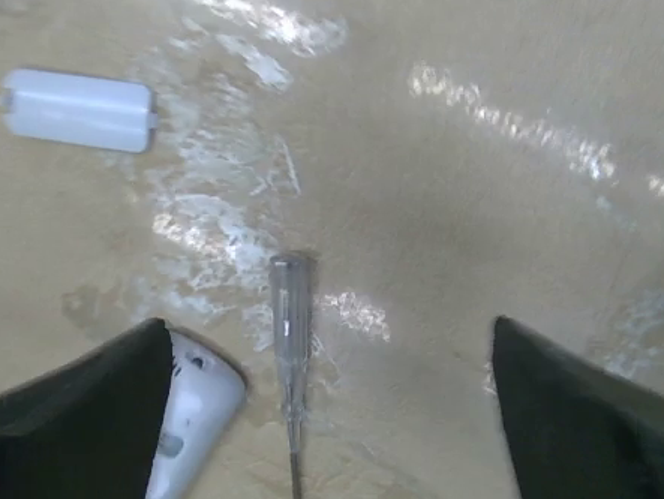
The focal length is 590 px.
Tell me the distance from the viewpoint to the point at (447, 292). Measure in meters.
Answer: 0.233
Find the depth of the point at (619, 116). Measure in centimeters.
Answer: 21.2
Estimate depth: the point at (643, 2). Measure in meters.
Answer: 0.205
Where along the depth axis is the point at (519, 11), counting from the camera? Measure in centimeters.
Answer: 21.2
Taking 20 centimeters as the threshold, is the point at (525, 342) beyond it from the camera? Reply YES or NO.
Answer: NO.
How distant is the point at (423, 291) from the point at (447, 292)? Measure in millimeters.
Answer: 9
